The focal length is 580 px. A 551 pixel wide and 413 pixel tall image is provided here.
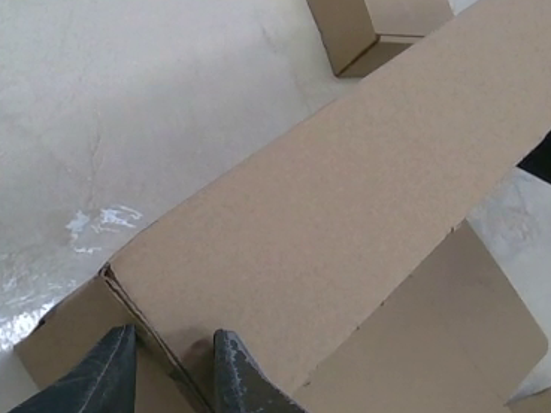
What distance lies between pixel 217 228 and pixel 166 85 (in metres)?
0.244

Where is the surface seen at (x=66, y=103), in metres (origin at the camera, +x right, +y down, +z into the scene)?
(-0.126, -0.062, 0.342)

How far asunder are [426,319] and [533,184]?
0.649ft

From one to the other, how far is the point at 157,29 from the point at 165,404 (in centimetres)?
30.0

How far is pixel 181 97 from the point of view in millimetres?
387

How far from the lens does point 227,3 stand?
43.5 cm

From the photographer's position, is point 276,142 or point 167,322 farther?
point 276,142

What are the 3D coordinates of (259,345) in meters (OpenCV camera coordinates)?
(-0.005, 0.037, 0.156)

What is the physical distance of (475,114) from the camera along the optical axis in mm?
242

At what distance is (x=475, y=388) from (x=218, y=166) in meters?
0.252

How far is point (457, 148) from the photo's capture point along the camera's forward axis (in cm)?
22.9

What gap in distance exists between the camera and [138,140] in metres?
0.359

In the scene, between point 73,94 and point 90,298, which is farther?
point 73,94

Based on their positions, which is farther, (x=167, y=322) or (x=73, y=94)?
(x=73, y=94)

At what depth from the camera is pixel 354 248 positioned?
0.185 metres

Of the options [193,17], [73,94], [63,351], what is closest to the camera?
[63,351]

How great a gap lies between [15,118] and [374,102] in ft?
0.699

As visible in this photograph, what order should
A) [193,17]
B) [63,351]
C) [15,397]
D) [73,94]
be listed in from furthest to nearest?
1. [193,17]
2. [73,94]
3. [15,397]
4. [63,351]

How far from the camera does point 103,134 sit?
0.348 meters

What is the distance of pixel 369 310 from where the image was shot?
7.07 inches

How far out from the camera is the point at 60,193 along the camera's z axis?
0.321 metres

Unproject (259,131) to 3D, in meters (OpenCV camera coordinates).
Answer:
(-0.013, -0.051, 0.411)

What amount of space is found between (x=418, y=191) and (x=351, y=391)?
215 mm
